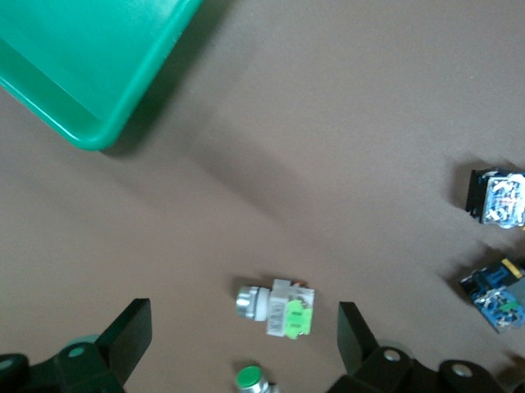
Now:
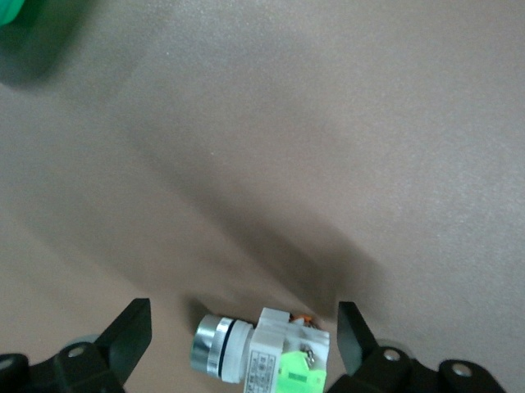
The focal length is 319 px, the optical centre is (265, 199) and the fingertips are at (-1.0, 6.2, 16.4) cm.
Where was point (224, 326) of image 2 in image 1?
[254, 291]
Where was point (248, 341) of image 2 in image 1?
[268, 297]
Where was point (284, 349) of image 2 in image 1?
[289, 299]
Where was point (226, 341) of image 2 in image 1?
[256, 298]
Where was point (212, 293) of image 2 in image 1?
[244, 273]
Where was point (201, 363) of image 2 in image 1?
[242, 312]
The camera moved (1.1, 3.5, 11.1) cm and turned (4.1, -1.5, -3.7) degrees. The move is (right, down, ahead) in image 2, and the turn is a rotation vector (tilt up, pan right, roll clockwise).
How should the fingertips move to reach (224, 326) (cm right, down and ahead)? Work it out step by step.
In image 1: (254, 291)
Lens distortion: small
With the camera's turn undone = (254, 291) rotated by (-4.1, 1.5, 3.7) degrees = (255, 316)
Shift in x = 255 - 224 = 31 px
Pixels from centre = 255 - 265 = -10 px
Depth = (focal length * move right - pixels from centre * move ahead) / shift = (319 * 1.1 - (-10) * 11.1) / 31 = (350.9 - (-111)) / 31 = 461.9 / 31 = 14.9 cm
Right of the camera = (x - centre x) * depth / focal length = (224 - 265) * 14.9 / 319 = -1.9 cm
Down from the camera = (y - centre y) * depth / focal length = (326 - 199) * 14.9 / 319 = 5.9 cm
From the fingertips = (right, down, depth) - fingertips = (-1.9, 5.9, 14.9) - (-1.0, 6.2, 16.4) = (-0.9, -0.3, -1.5) cm
If I closed now, would that point be between the fingertips? yes
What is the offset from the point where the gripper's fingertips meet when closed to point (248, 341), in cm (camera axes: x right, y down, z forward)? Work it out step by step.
In image 1: (268, 297)
Lens distortion: small
With the camera's turn undone = (268, 297) rotated by (-4.1, 1.5, 3.7) degrees = (269, 323)
Shift in x = 269 - 248 = 21 px
Pixels from centre = 269 - 265 = 4 px
Depth = (focal length * move right - pixels from centre * move ahead) / shift = (319 * 1.1 - 4 * 11.1) / 21 = (350.9 - 44.4) / 21 = 306.5 / 21 = 14.6 cm
Right of the camera = (x - centre x) * depth / focal length = (248 - 265) * 14.6 / 319 = -0.8 cm
Down from the camera = (y - centre y) * depth / focal length = (341 - 199) * 14.6 / 319 = 6.5 cm
From the fingertips = (right, down, depth) - fingertips = (-0.8, 6.5, 14.6) - (-1.0, 6.2, 16.4) = (0.2, 0.3, -1.8) cm
If I closed now, would that point be between the fingertips? yes
